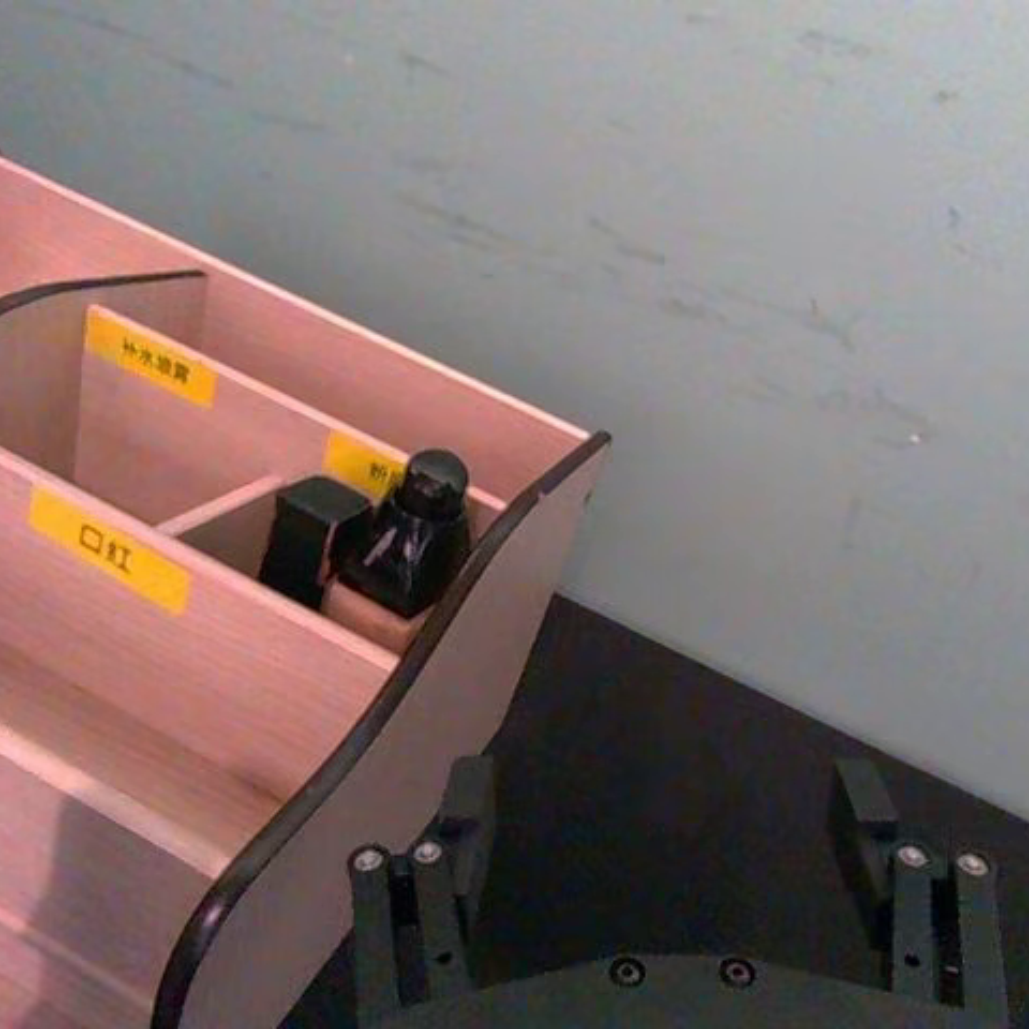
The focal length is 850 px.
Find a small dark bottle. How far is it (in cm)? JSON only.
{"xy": [412, 556], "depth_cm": 21.7}
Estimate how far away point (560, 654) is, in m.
0.41
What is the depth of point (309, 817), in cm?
16.9
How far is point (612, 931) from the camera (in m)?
0.28
